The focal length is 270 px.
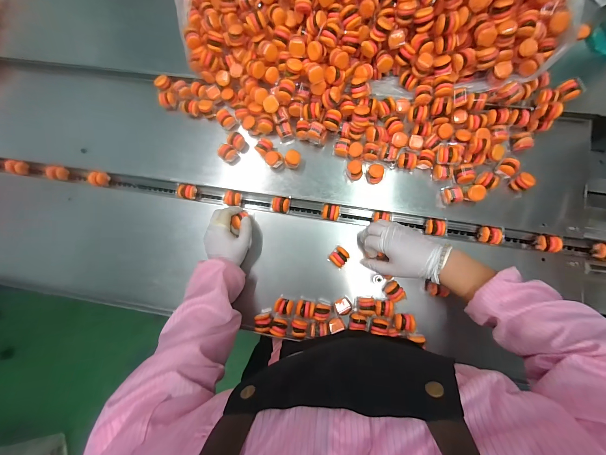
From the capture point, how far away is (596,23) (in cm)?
50.9

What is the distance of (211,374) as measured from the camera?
1.246 feet

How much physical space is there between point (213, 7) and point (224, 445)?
685 millimetres

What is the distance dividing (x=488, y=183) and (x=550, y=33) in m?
0.26

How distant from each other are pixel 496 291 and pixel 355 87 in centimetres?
39.7

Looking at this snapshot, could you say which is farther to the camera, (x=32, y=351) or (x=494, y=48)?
(x=32, y=351)

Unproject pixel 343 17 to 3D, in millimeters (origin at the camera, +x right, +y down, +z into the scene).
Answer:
(71, -363, 466)

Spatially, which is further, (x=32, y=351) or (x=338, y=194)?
(x=32, y=351)

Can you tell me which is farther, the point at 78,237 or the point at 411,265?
the point at 78,237

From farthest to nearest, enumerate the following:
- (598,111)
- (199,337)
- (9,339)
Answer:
1. (9,339)
2. (598,111)
3. (199,337)

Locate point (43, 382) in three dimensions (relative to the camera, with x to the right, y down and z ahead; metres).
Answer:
(-1.350, 0.806, 1.404)

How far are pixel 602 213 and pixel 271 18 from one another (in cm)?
71.1

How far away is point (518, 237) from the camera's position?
0.53 m

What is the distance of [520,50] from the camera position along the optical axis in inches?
18.02

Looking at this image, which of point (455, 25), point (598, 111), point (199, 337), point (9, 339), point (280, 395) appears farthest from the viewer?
point (9, 339)

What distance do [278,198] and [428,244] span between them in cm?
28.5

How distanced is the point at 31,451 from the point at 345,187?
167.6 centimetres

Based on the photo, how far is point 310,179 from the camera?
542 millimetres

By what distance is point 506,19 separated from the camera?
1.457 feet

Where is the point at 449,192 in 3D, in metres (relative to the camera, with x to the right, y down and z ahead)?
(0.272, -0.064, 0.501)

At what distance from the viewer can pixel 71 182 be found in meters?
0.59

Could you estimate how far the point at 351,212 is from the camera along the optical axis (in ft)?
1.81

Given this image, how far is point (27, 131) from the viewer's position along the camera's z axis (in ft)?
2.87
